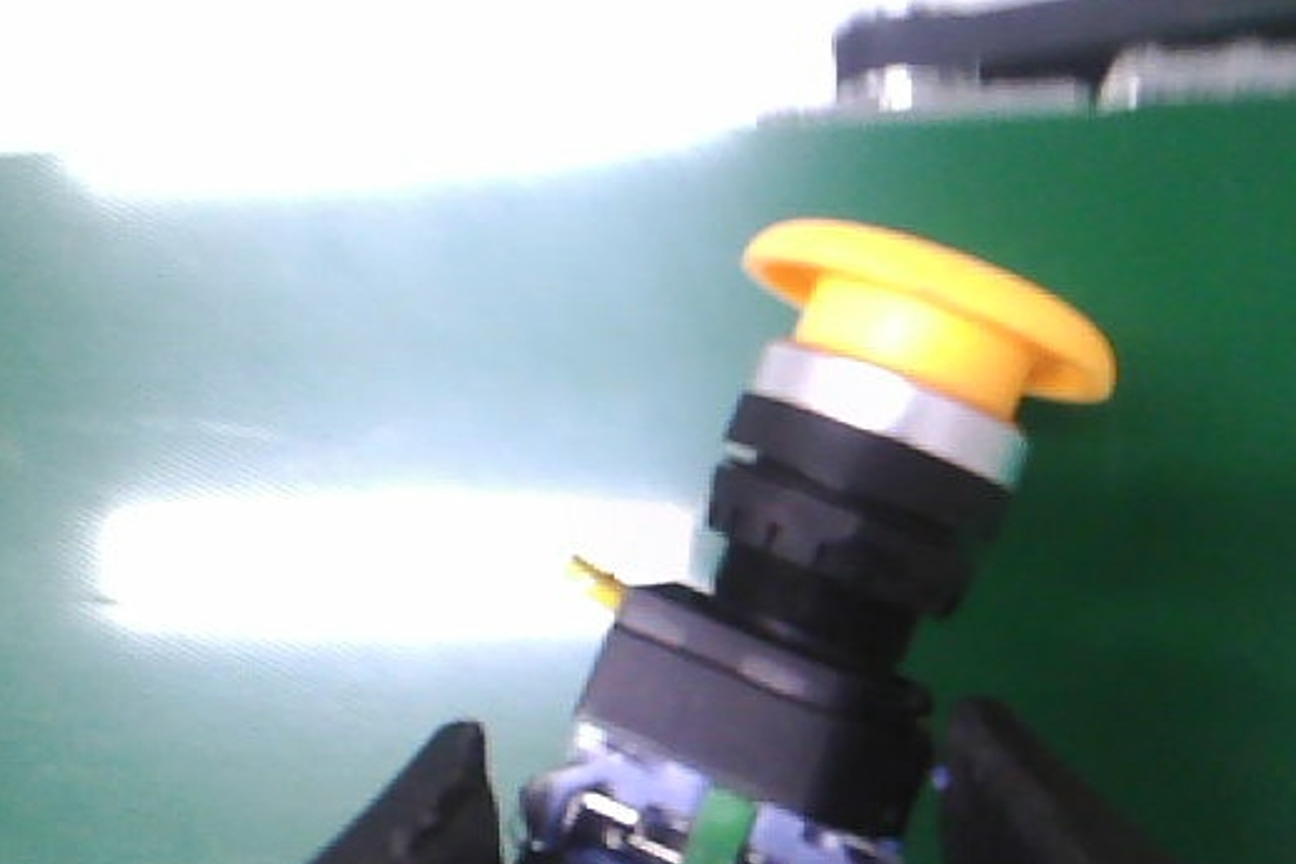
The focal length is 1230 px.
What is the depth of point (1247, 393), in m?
0.18
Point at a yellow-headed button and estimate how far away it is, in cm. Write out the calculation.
Position in the image: (897, 300)
Edge pixels: (747, 248), (1112, 383)
Apparent size = sqrt((1112 - 747)^2 + (383 - 248)^2) = 389 px
True size: about 3.8 cm
Distance = focal length * true size / apparent size = 1230 * 3.8 / 389 = 12.0 cm
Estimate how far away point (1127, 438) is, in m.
0.18
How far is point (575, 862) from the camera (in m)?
0.09
